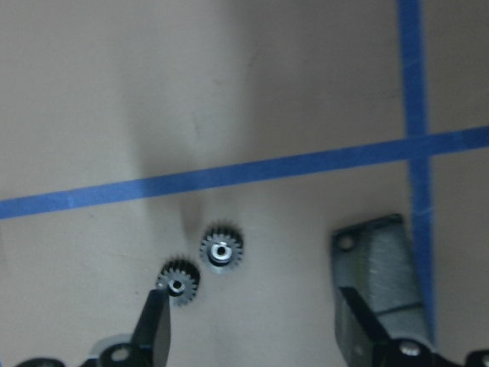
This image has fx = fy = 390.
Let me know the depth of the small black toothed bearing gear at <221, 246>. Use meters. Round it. Approx. 0.20 meters.
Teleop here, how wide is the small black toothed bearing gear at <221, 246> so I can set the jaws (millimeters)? Approx. 21 millimeters.
